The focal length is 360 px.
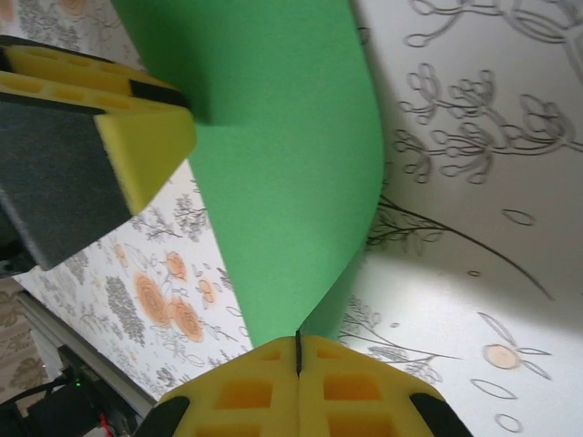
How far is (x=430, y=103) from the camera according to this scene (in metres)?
0.09

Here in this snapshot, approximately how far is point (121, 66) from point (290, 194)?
9.2cm

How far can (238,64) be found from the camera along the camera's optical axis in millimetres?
123

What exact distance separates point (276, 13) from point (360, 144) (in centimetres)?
4.8

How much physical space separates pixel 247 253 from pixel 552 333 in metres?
0.11

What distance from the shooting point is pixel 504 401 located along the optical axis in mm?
103

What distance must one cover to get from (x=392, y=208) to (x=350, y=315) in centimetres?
4.7

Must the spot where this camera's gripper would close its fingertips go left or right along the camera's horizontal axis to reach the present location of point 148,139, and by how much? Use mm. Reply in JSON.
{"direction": "left", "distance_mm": 49}

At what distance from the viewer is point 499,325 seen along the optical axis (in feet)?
0.32

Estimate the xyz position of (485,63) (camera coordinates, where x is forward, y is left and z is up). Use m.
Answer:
(0.080, -0.043, 0.035)

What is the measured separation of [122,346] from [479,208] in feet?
1.09

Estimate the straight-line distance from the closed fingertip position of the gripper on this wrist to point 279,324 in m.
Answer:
0.07

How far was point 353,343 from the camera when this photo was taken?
0.440 ft

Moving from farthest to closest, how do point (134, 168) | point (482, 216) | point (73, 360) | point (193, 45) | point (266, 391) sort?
point (73, 360) → point (193, 45) → point (134, 168) → point (482, 216) → point (266, 391)

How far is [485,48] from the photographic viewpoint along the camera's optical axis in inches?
3.11

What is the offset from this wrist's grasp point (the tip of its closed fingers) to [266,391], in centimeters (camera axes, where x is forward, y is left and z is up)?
(-2.3, 0.7, 0.1)

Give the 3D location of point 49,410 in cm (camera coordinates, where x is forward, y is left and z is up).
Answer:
(38.6, 26.9, -21.1)

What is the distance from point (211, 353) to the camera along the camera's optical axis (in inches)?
8.32

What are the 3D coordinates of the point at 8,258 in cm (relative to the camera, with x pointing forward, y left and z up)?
(11.6, 9.4, -1.3)

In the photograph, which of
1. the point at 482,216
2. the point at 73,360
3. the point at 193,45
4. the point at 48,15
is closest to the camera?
the point at 482,216

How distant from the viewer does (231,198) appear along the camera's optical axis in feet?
0.49

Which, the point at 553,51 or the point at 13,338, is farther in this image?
the point at 13,338

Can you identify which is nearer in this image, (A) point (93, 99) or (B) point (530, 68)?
(B) point (530, 68)

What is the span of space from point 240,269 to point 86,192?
7.3 cm

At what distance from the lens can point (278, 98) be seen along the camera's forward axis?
0.12 meters

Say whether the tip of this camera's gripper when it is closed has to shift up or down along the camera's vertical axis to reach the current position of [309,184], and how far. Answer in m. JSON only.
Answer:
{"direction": "up", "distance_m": 0.047}

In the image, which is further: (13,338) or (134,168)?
(13,338)
